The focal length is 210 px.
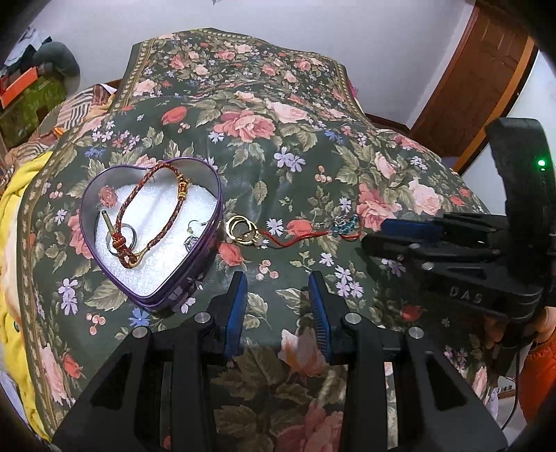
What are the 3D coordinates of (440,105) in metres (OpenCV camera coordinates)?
(1.517, -1.109, 1.341)

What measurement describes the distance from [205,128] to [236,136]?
0.106 feet

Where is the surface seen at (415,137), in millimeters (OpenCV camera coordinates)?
(1424, -897, 1755)

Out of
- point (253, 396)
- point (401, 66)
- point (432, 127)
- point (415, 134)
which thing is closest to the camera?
point (253, 396)

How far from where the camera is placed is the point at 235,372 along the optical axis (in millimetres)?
98

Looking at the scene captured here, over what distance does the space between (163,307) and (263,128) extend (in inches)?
6.94

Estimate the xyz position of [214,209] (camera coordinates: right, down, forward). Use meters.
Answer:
(-0.039, -0.009, 0.126)

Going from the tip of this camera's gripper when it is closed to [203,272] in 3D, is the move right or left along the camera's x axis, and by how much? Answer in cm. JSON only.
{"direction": "left", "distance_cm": 4.9}

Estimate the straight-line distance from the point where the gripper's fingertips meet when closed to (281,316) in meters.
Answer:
0.02

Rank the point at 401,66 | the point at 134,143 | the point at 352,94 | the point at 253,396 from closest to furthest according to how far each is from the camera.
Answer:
the point at 253,396 < the point at 134,143 < the point at 352,94 < the point at 401,66

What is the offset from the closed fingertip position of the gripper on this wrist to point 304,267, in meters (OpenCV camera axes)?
(0.019, -0.003, 0.020)

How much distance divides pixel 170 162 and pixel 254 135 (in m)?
0.08

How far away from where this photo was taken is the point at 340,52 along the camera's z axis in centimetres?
115.0

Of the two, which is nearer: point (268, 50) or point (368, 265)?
point (368, 265)

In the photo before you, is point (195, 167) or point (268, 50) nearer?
point (195, 167)

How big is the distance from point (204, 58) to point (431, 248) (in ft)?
2.16

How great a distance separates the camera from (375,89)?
4.835ft

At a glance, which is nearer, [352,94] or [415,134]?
[352,94]

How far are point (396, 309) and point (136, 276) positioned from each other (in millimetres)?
188

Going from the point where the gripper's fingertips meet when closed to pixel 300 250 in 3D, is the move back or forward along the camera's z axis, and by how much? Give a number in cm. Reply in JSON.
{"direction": "forward", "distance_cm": 3.1}

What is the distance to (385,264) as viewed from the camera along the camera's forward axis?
0.17 m

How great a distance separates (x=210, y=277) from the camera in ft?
0.43

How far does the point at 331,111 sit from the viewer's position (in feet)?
1.76

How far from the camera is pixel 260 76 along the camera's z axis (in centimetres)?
44.0

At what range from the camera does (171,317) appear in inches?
4.18

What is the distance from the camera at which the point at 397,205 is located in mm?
206

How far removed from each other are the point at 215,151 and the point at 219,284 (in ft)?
0.36
